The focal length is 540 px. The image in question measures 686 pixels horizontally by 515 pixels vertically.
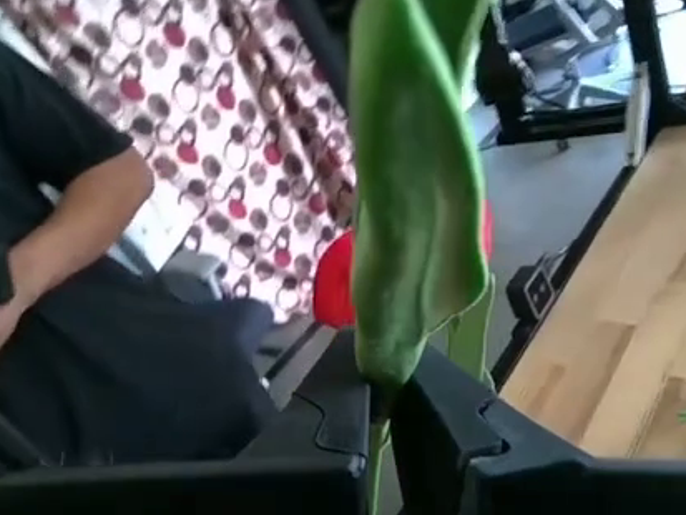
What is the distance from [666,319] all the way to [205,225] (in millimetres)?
1963

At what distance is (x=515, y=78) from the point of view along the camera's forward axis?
0.931m

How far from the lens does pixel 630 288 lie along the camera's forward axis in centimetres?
58.4

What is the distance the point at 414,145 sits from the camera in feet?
0.235

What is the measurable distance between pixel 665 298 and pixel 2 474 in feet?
1.898

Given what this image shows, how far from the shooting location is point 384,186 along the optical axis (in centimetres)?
7.4

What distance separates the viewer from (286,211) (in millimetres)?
2495

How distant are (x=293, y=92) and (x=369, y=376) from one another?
8.332 ft

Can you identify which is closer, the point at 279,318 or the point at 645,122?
the point at 645,122

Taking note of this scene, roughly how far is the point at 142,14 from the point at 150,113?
38.2 cm

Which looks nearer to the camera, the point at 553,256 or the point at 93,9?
the point at 553,256

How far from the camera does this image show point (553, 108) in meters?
0.969

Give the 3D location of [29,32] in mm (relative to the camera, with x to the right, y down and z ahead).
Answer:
(-1086, -779, 1844)

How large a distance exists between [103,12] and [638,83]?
6.254 ft

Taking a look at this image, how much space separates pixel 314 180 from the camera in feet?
8.442

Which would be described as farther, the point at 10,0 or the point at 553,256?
the point at 10,0

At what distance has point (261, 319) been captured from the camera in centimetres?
163.1

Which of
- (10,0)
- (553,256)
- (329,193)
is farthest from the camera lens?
(329,193)

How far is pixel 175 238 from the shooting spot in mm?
2170

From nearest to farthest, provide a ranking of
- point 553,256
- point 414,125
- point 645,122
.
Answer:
point 414,125, point 553,256, point 645,122

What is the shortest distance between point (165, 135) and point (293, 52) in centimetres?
73.8

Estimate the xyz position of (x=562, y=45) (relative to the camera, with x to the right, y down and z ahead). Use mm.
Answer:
(1040, -1005, 2553)

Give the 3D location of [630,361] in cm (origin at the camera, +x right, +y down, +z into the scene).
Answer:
(27.2, 9.8, 50.9)
